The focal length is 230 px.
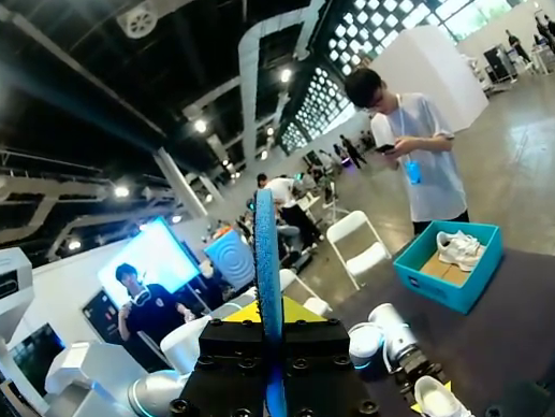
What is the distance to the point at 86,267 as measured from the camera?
2.453 metres

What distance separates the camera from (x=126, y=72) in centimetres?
280.7

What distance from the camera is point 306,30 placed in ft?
15.016

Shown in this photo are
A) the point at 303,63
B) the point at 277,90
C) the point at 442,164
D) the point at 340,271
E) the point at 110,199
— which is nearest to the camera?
the point at 442,164

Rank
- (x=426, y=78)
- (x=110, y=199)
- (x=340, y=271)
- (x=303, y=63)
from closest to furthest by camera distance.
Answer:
(x=340, y=271) → (x=426, y=78) → (x=110, y=199) → (x=303, y=63)

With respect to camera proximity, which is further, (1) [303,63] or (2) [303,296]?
(1) [303,63]

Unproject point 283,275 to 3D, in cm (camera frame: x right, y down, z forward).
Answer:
(5.9, 61.0, 199.6)

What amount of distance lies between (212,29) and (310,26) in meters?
2.788

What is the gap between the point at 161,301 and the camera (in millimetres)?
1800

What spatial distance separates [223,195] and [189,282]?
17.420ft

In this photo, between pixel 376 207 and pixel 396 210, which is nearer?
pixel 396 210

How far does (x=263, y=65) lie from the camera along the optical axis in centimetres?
516.8

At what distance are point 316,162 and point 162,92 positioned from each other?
15.838 feet

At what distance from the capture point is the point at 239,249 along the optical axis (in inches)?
131.37

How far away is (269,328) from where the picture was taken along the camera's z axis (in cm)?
8.2

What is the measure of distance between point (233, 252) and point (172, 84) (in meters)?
3.738

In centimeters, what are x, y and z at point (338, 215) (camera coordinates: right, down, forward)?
(127.7, 14.2, 460.3)

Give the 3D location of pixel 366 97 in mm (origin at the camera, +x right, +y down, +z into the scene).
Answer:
(421, -528, 920)

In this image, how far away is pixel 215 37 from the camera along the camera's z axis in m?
3.479

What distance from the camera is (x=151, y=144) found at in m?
4.939

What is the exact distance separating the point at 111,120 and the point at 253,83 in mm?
3800

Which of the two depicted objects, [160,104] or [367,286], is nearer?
[367,286]

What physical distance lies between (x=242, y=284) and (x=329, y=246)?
5.413 feet
